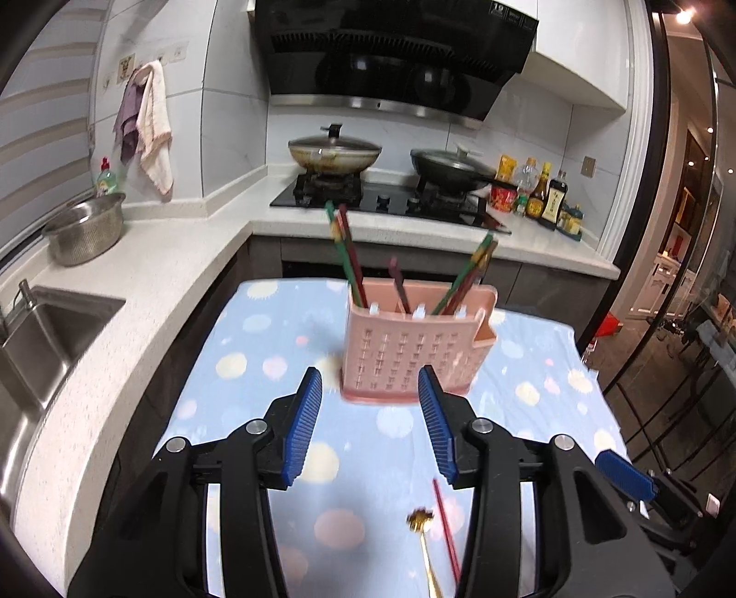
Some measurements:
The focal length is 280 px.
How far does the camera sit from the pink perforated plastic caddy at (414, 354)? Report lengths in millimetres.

308 mm.

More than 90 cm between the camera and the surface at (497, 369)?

No.

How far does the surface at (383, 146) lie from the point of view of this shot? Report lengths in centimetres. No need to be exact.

109 cm.

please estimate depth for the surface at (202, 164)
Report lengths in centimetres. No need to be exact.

58 cm.

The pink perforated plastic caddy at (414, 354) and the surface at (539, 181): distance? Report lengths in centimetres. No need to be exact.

115 cm.

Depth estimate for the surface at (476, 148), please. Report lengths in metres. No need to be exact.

1.09 m.

